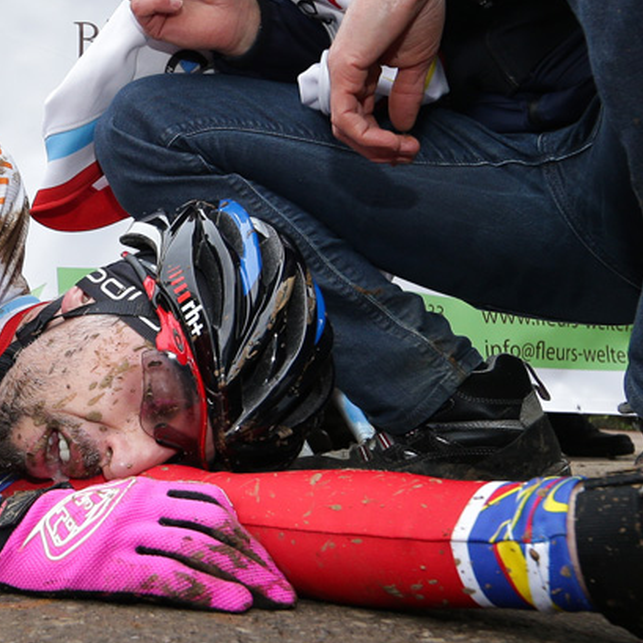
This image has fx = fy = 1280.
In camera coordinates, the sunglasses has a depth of 106.0 cm.
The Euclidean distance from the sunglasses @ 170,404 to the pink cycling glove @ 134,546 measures 15.9 cm.
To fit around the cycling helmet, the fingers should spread 20.1 cm.
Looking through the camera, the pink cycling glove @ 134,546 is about 92.2 cm away.
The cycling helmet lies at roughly 107.4 cm from the camera.
